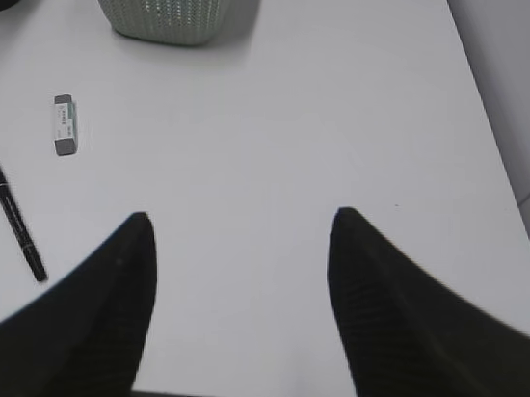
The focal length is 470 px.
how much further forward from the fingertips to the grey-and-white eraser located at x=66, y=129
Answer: approximately 0.288 m
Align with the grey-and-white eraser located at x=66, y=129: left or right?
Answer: left
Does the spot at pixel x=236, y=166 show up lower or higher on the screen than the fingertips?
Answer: higher
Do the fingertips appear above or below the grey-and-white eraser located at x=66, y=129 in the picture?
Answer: below
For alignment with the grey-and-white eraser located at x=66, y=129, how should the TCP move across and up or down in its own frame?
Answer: left by 0.152 m, down by 0.083 m
